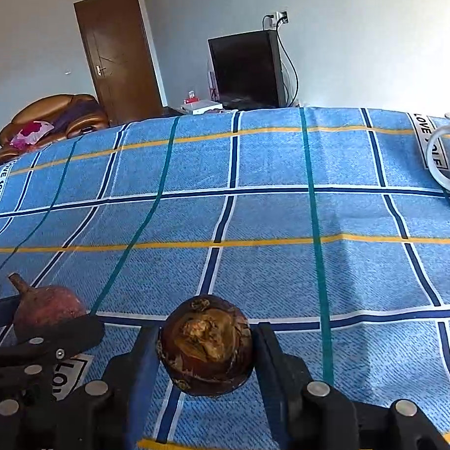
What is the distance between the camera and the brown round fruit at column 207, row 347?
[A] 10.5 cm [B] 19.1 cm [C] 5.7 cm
A
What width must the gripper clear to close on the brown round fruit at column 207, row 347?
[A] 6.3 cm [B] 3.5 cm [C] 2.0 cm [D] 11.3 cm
B
